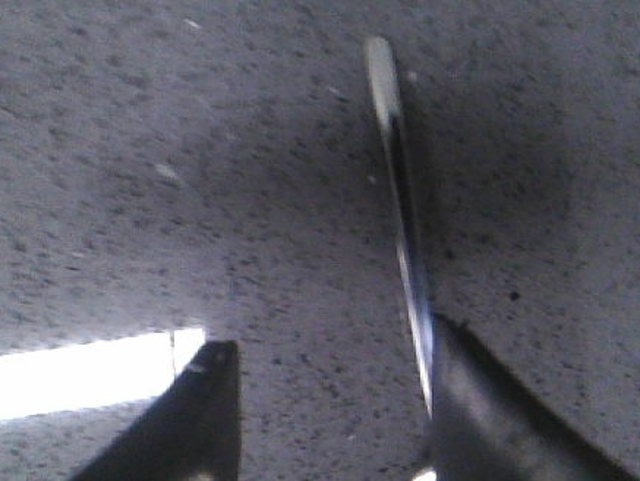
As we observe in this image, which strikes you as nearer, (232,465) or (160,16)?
(232,465)

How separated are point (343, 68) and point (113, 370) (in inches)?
4.86

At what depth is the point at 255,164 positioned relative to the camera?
23.6cm

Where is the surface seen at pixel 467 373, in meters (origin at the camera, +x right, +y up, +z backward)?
(0.020, -0.018, -0.099)

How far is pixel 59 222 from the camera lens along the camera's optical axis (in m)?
0.231

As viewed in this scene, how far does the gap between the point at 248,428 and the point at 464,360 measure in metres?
0.154

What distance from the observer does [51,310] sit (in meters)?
0.233

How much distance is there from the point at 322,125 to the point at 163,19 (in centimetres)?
6.1

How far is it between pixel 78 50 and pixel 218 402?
166 millimetres

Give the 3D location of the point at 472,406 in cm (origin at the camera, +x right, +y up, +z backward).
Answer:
(1.9, -2.1, -9.2)

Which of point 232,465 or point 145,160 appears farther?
point 145,160

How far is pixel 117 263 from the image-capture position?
0.234 metres

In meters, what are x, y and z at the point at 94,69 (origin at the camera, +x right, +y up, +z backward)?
(-0.072, 0.054, -0.228)

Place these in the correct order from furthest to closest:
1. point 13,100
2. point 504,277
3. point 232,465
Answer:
point 504,277, point 13,100, point 232,465

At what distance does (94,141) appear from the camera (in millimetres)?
230

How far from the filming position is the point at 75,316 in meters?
0.234

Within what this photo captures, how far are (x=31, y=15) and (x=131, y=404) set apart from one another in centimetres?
12.7

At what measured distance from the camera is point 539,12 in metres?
0.241

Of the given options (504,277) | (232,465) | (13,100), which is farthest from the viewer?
(504,277)

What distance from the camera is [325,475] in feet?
0.812

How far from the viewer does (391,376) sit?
0.809 ft
